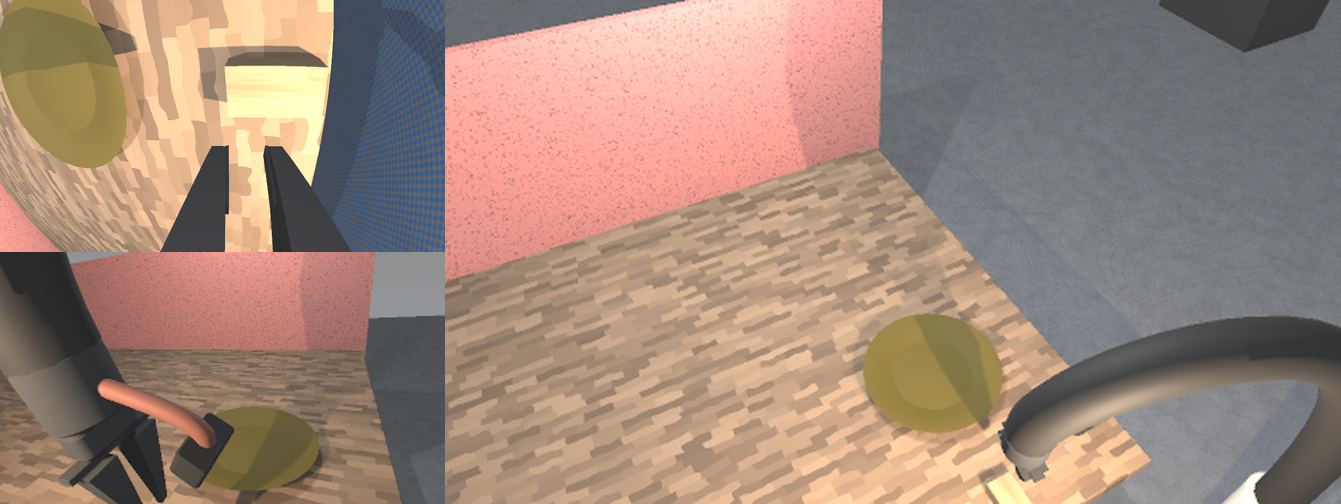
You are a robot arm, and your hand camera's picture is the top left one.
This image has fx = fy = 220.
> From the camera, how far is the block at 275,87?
165 millimeters
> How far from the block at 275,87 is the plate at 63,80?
241 millimeters
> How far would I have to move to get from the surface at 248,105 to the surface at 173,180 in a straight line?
159 millimeters
